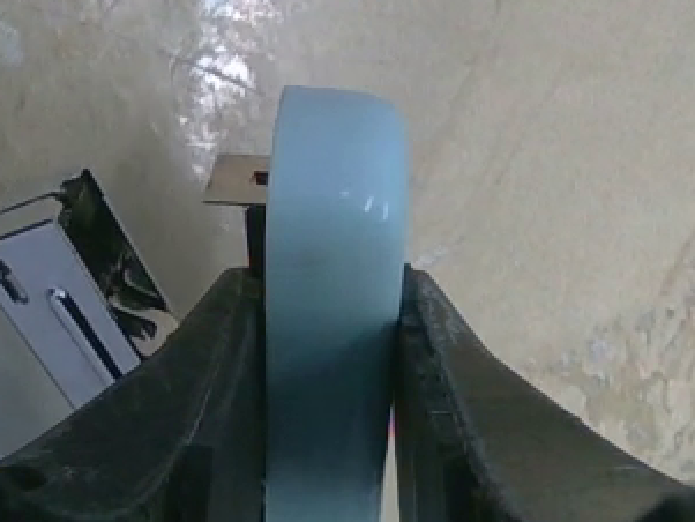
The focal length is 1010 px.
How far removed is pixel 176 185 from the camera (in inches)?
6.91

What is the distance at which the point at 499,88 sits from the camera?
20.5 cm

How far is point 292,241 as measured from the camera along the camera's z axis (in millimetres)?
124

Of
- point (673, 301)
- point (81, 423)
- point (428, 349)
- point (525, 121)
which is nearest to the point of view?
point (81, 423)

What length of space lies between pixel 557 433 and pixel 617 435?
16.1cm

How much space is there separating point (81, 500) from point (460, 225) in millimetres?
143

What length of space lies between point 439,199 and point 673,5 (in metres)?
0.07

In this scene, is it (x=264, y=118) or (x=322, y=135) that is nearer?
(x=322, y=135)

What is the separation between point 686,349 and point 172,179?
0.456 feet

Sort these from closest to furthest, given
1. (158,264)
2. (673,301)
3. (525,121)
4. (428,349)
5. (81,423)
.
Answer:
(81,423), (428,349), (158,264), (525,121), (673,301)

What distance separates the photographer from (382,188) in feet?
0.41

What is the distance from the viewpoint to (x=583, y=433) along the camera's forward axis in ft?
0.30

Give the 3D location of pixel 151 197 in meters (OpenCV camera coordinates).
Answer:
(-0.034, -0.011, 0.174)

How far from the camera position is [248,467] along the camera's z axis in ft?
0.39

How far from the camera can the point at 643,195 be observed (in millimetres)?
230

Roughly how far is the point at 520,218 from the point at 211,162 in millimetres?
72

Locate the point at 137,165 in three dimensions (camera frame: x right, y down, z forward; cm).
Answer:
(-3.6, -1.7, 17.1)

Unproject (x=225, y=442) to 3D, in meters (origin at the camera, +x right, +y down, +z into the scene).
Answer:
(-0.012, 0.017, 0.097)

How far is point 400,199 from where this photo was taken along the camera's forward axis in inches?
5.00

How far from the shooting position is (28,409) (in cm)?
14.7

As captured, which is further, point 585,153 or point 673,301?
point 673,301
